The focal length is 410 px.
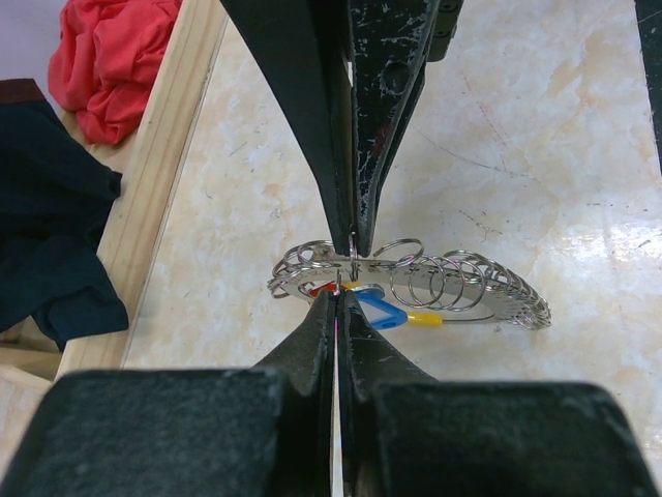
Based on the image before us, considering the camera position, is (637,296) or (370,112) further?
(637,296)

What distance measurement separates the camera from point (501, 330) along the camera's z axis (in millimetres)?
232

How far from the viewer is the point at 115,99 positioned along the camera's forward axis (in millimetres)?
489

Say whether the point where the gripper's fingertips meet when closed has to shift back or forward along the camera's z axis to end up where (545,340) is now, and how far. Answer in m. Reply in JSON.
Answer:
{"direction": "forward", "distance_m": 0.070}

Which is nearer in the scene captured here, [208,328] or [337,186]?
[337,186]

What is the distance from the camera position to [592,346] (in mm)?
208

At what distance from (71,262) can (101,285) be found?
44mm

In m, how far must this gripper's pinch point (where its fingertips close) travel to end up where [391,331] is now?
0.126

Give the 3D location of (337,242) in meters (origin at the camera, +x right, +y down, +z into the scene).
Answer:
(0.001, -0.002, 0.156)

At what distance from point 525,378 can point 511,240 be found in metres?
0.231

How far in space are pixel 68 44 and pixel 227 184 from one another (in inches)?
12.32

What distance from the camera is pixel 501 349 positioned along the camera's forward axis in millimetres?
229

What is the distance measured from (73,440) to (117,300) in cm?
36.5

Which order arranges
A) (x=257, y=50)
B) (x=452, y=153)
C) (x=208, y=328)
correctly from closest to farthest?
(x=257, y=50) < (x=452, y=153) < (x=208, y=328)

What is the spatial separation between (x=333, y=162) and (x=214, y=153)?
0.331m

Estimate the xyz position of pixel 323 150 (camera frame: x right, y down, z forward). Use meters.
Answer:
(-0.004, -0.031, 0.126)

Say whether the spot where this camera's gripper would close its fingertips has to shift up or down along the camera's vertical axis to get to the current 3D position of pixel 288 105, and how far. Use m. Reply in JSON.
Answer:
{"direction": "up", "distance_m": 0.061}

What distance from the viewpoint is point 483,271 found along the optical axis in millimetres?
188

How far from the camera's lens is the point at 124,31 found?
0.454m

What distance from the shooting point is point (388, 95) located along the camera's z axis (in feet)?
0.358

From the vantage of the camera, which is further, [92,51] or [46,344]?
[92,51]

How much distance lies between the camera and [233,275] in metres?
0.354

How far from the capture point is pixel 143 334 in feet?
1.282

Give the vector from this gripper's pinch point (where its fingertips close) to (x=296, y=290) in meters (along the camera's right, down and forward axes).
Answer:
(-0.020, 0.001, 0.046)

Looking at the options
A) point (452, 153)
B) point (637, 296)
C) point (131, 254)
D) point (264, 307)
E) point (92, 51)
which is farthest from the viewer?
point (92, 51)

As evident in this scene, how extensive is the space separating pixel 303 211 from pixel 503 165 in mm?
157

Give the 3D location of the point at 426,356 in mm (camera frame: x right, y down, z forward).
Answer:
(56, 66, 249)
